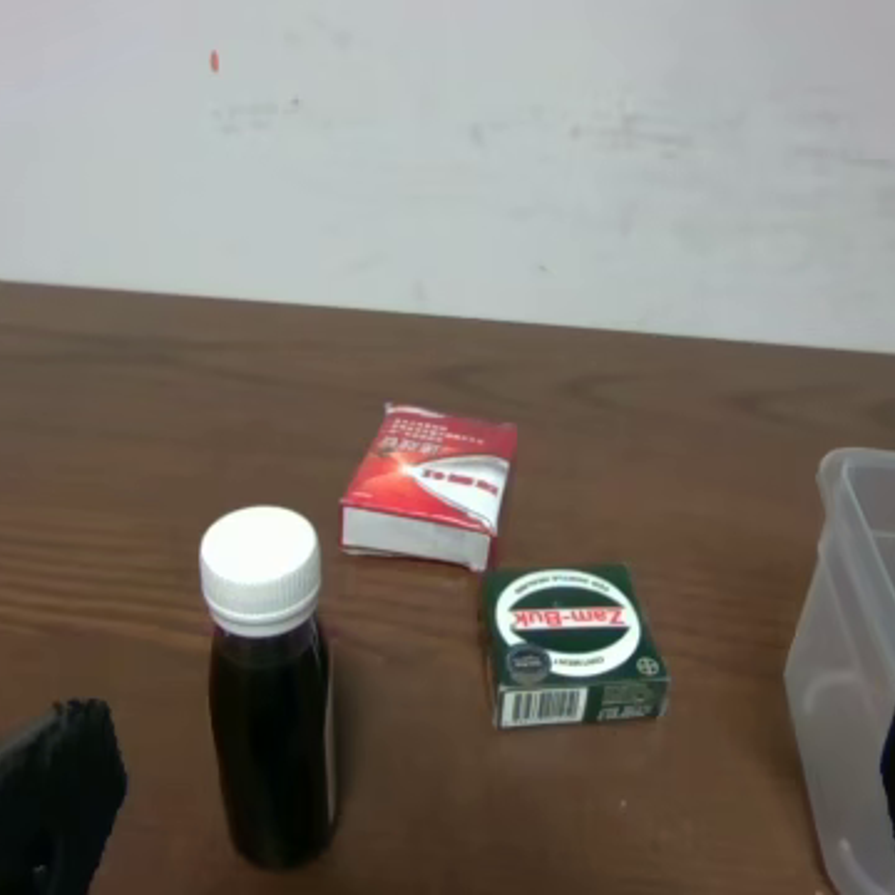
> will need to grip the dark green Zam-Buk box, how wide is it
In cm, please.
6.2 centimeters.
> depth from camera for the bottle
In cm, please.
20.8 centimeters.
